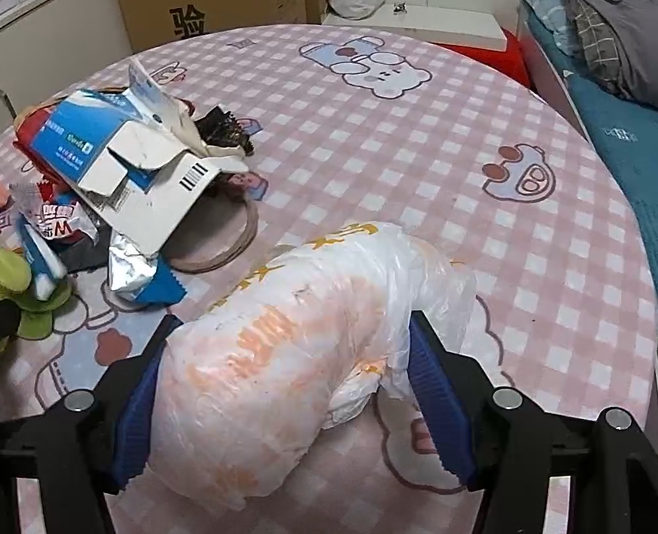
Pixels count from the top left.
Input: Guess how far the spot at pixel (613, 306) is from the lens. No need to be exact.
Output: 17 cm
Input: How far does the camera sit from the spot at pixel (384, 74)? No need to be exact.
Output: 32 cm
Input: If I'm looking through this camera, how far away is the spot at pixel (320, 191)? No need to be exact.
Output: 23 cm
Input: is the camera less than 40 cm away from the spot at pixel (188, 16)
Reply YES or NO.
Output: NO
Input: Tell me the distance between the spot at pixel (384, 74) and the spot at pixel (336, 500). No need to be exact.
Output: 32 cm
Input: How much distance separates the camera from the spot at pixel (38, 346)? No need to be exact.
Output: 17 cm
